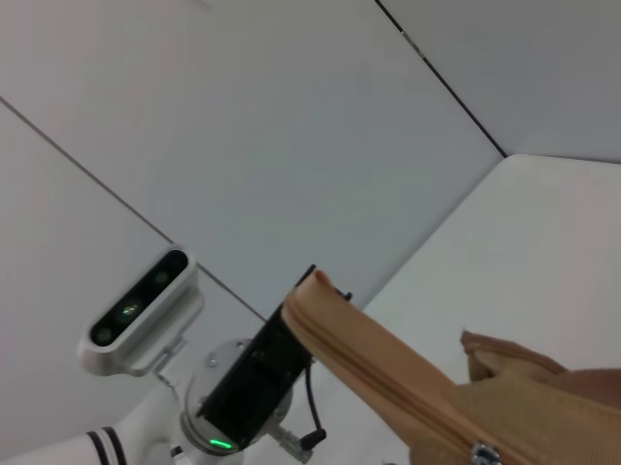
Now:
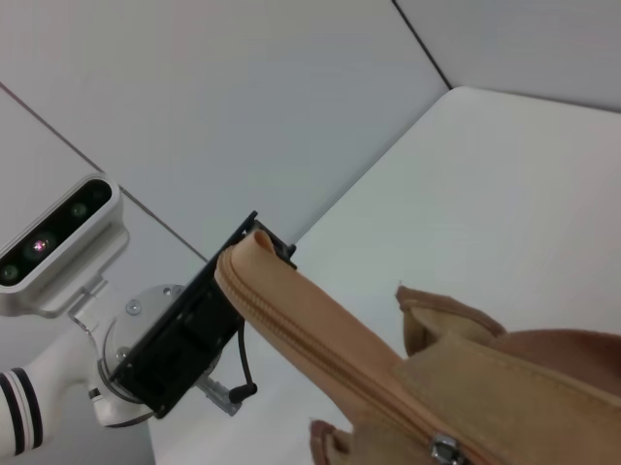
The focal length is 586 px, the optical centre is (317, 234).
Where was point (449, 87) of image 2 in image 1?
[504, 155]
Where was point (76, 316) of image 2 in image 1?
[160, 373]
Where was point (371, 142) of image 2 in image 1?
[430, 212]
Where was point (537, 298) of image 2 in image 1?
[606, 354]
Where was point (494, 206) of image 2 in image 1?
[556, 266]
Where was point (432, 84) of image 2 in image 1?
[486, 154]
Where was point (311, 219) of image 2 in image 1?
[377, 289]
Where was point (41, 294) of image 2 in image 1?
[130, 353]
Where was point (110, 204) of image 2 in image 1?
[187, 271]
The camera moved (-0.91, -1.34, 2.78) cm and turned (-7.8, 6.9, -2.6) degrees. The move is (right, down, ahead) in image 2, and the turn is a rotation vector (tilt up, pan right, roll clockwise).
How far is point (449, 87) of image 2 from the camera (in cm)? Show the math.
In image 1: (504, 155)
Lens distortion: small
With the camera's turn undone = (504, 155) rotated by (7.8, -6.9, 2.6) degrees = (438, 83)
Parallax in x = 438 - 449 = -11 px
Pixels from centre = 438 - 317 = 121 px
Depth = (focal length × move right - pixels from centre × move ahead) / parallax = (586 × (-0.91) - 121 × 2.78) / (-11) = (-533.26 - 336.38) / (-11) = -869.64 / (-11) = 79.1 cm
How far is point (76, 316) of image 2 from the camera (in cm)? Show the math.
In image 1: (160, 373)
Lens distortion: small
With the camera's turn undone = (160, 373) rotated by (7.8, -6.9, 2.6) degrees = (81, 286)
Parallax in y = 286 - 316 = -30 px
Pixels from centre = 286 - 234 = 52 px
Depth = (focal length × move down - pixels from centre × move ahead) / parallax = (586 × (-1.34) - 52 × 2.78) / (-30) = (-785.24 - 144.56) / (-30) = -929.8 / (-30) = 31.0 cm
